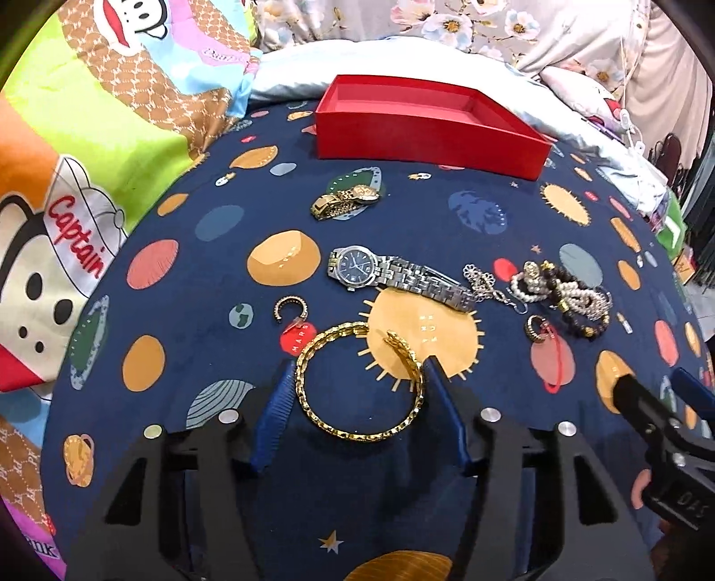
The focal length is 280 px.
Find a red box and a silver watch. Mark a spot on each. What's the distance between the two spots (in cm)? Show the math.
Red box: at (366, 115), depth ~ 20.3 cm
Silver watch: at (356, 267), depth ~ 15.3 cm
Gap in the image plane ~ 13.8 cm
Depth gap = 20.3 - 15.3 = 5.0 cm
Distance = sqrt(gap in the image plane**2 + depth gap**2) = sqrt(13.8**2 + 5.0**2) = 14.7 cm
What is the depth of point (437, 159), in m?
0.237
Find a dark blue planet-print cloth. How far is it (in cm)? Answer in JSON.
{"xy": [177, 334], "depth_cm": 13.0}
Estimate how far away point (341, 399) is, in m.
0.117
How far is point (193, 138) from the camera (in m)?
0.266
